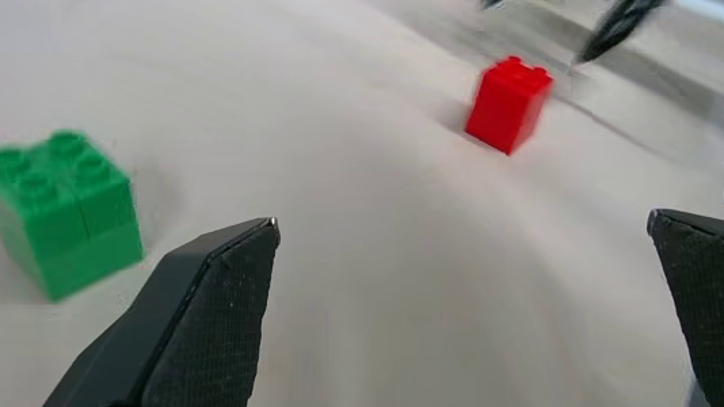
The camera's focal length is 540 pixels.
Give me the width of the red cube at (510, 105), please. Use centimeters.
Around 3.8 cm, I'd say.
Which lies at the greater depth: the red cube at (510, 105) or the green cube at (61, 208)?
The red cube is further.
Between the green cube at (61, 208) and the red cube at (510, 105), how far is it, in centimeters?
Around 20.3 cm, point to point.
